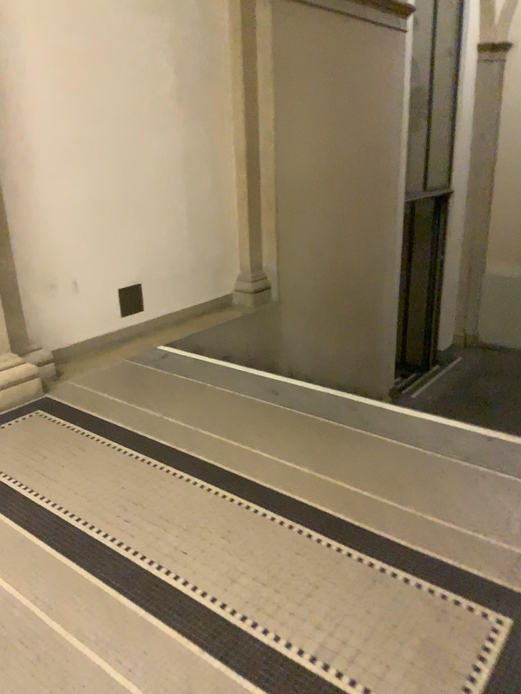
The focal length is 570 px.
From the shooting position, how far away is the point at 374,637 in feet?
5.17

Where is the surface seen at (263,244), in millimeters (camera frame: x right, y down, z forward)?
(33, -810, 4863)

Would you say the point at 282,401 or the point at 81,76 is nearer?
the point at 282,401

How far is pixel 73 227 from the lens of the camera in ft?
11.9

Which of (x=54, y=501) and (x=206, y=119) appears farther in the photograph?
(x=206, y=119)

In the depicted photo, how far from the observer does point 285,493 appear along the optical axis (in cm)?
224

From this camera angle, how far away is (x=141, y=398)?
313 centimetres

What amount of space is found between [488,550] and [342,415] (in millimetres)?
1095

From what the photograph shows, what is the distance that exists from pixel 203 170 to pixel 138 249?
34.4 inches

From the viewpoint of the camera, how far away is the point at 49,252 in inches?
138

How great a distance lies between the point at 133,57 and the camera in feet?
12.3

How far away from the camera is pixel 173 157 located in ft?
13.7

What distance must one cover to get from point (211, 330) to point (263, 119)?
1732 millimetres

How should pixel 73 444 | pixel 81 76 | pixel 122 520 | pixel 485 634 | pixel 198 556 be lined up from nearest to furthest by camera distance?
pixel 485 634 < pixel 198 556 < pixel 122 520 < pixel 73 444 < pixel 81 76

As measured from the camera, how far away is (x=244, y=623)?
5.37ft

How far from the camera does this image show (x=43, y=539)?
203 cm

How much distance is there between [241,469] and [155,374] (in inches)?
47.9

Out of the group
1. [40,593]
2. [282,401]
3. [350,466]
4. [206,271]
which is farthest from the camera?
[206,271]

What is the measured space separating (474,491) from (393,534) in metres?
0.45

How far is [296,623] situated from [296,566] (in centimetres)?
24

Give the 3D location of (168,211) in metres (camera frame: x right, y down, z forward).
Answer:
(-0.67, -0.95, 4.24)

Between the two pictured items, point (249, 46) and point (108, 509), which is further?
point (249, 46)

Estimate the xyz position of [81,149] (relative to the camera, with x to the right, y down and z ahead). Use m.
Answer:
(-1.11, -1.19, 3.57)
